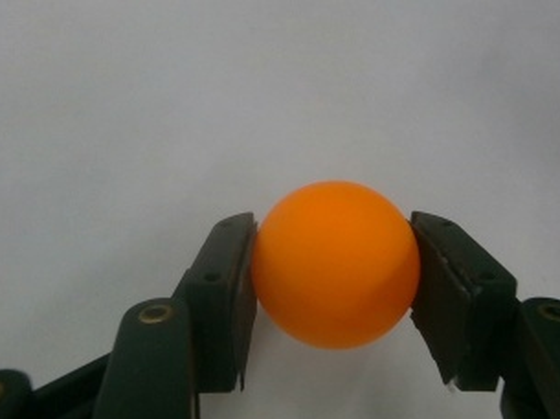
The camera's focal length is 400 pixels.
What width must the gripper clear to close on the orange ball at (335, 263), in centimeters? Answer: 3.5 centimeters.
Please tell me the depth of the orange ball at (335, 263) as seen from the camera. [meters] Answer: 0.071 meters.
